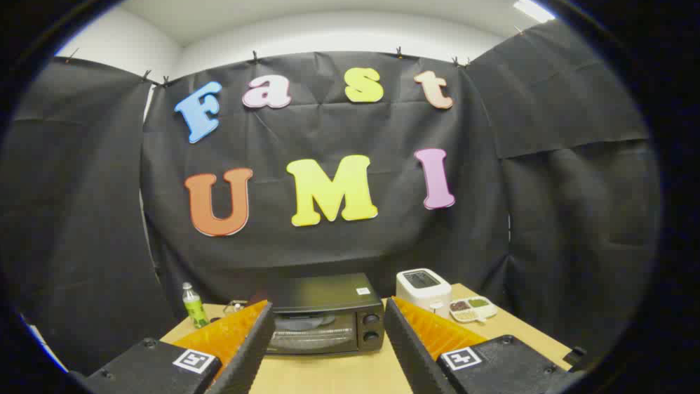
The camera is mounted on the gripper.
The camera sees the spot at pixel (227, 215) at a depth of 0.887 m.
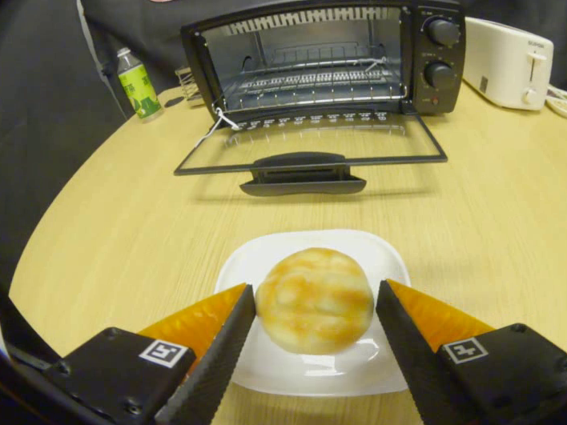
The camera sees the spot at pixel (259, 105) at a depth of 0.317 m.
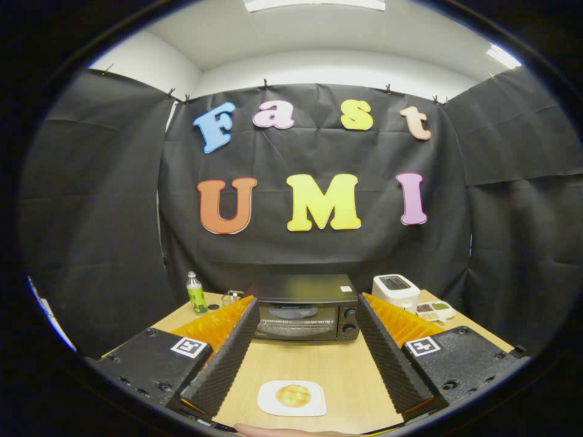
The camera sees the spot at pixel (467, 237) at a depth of 0.838 m.
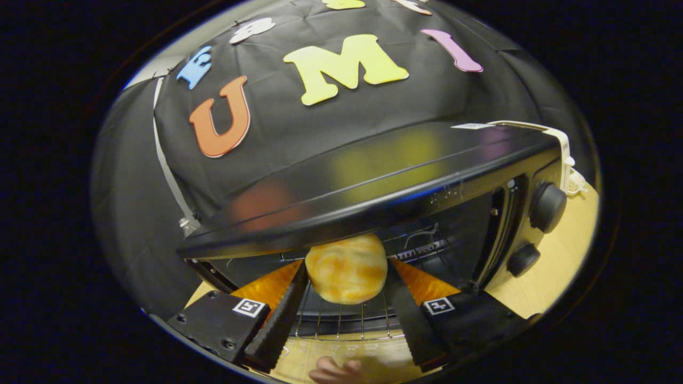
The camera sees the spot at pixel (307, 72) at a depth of 0.415 m.
